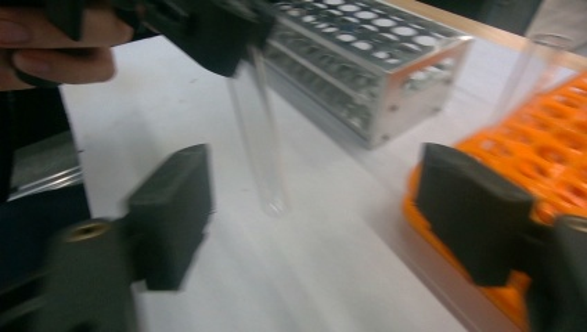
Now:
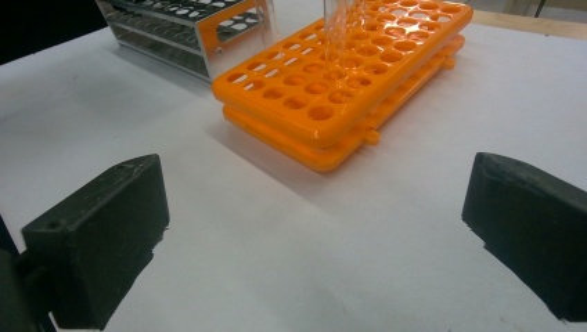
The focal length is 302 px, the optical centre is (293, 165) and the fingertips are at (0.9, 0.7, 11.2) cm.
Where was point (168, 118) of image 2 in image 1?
[310, 178]
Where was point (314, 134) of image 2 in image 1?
out of view
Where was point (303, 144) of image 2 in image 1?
out of view
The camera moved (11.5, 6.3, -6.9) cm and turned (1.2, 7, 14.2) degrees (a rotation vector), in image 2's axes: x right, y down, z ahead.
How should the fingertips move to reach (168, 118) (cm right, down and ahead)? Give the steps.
Same point in image 1: (310, 178)
Lens distortion: small
Without the rotation = (310, 178) rotated by (-1.2, -7, -14.2) degrees = (277, 184)
Parallax in x = 277 - 168 = 109 px
Pixels from centre = 277 - 293 = -16 px
Depth = (focal length · move right - pixels from centre · move ahead) / parallax = (302 · 11.5 - (-16) · (-6.9)) / 109 = (3473 - 110.4) / 109 = 3362.6 / 109 = 30.8 cm
Right of the camera = (x - centre x) · depth / focal length = (168 - 293) · 30.8 / 302 = -12.7 cm
Down from the camera = (y - centre y) · depth / focal length = (118 - 165) · 30.8 / 302 = -4.8 cm
From the fingertips = (right, down, depth) - fingertips = (-12.7, -4.8, 30.8) - (0.9, 0.7, 11.2) = (-13.6, -5.5, 19.6) cm
Between the fingers? no
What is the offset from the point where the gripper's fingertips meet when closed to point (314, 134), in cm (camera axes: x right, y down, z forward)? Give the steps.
Same point in image 1: out of view, so can't triangulate
Estimated depth ≈ 19.1 cm
Right of the camera = (x - centre x) · depth / focal length = (314 - 293) · 19.1 / 302 = 1.3 cm
Down from the camera = (y - centre y) · depth / focal length = (134 - 165) · 19.1 / 302 = -2.0 cm
From the fingertips = (right, down, depth) - fingertips = (1.3, -2.0, 19.1) - (0.9, 0.7, 11.2) = (0.4, -2.7, 7.9) cm
Between the fingers? no
